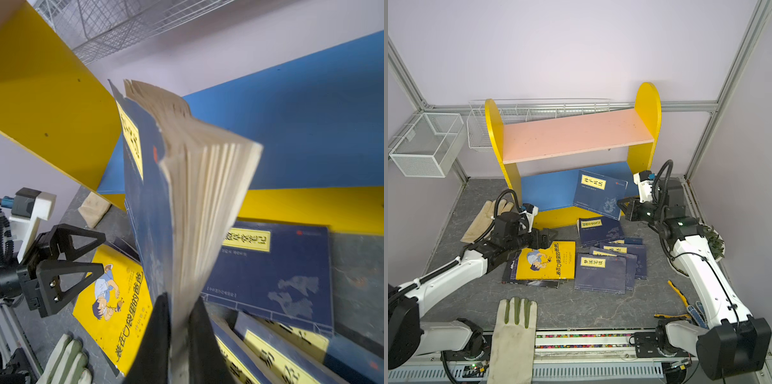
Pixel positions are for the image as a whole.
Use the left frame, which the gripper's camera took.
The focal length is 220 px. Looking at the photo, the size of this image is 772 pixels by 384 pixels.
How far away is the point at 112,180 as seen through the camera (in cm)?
41.5

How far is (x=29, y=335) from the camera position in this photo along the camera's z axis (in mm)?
539

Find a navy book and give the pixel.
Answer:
(151,213)

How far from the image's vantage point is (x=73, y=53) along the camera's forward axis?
0.39m

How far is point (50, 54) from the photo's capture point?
354mm

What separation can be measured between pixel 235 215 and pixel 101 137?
436 millimetres

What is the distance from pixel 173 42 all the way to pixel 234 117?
0.993ft

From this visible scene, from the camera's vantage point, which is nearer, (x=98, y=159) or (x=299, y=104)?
(x=299, y=104)

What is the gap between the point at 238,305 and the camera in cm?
33.1

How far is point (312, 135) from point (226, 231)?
0.785ft

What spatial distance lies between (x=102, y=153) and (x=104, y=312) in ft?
0.95

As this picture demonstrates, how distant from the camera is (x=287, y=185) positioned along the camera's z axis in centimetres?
25.4

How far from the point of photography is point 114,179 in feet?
1.36

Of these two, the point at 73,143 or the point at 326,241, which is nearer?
the point at 326,241

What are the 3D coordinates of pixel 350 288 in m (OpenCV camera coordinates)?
(0.205, 0.118, 0.301)

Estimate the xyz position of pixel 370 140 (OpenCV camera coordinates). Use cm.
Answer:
(17.9, -4.9, 23.2)

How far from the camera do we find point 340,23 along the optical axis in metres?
0.37

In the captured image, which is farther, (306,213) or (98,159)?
(98,159)
